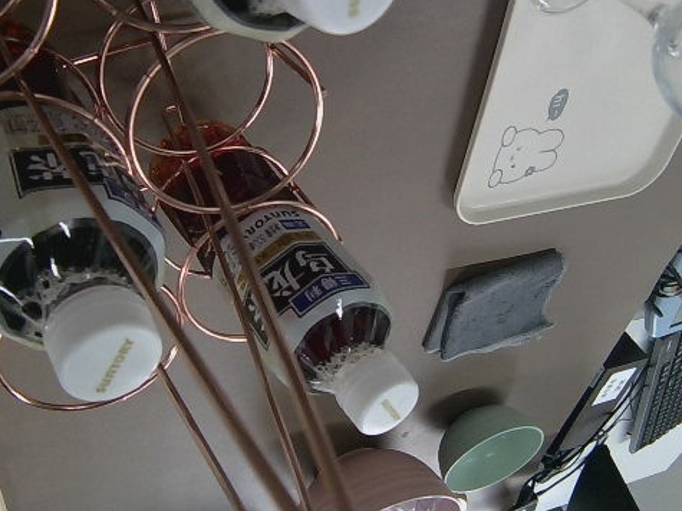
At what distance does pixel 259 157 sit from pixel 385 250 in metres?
0.200

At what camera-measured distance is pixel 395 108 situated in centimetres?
46.3

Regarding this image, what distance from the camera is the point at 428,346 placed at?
0.685m

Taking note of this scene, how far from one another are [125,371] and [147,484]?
49.8 centimetres

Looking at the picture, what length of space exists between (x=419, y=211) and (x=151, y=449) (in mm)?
336

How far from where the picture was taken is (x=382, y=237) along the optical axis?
1.803 ft

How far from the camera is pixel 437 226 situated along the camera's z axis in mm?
566

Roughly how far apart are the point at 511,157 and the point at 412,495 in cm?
37.7

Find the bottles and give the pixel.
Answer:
(50, 259)

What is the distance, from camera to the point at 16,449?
557 mm

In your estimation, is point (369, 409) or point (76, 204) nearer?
point (76, 204)

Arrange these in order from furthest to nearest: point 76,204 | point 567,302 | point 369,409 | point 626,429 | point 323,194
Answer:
point 626,429 > point 567,302 > point 323,194 > point 369,409 > point 76,204

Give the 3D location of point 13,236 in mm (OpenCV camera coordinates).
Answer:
(-110, -7, 222)

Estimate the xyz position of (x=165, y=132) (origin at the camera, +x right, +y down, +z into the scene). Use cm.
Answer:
(-10.9, -7.6, 40.9)

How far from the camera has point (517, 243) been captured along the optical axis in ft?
2.060

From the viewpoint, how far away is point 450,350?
69.1cm

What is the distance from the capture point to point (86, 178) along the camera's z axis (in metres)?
0.245

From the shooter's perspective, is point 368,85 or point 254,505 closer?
point 368,85
